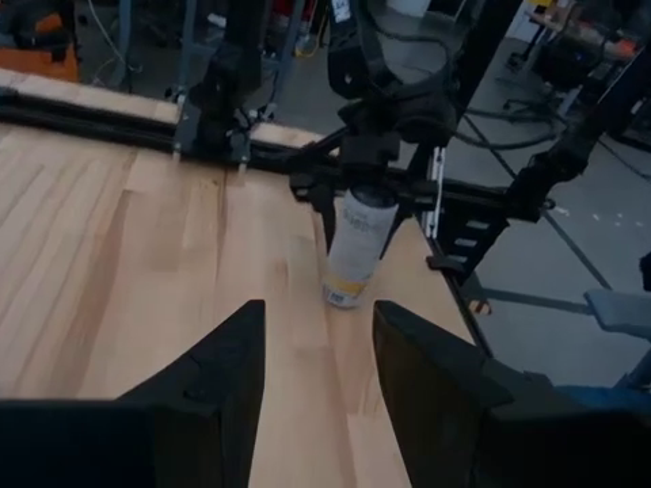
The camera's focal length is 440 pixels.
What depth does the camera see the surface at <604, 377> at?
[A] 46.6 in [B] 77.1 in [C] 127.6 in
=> [B] 77.1 in
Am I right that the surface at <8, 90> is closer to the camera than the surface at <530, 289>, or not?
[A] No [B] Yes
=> [B] Yes
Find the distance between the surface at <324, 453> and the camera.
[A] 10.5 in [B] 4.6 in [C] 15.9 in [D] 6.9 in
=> [C] 15.9 in
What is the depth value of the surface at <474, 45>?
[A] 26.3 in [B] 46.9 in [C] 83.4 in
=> [A] 26.3 in
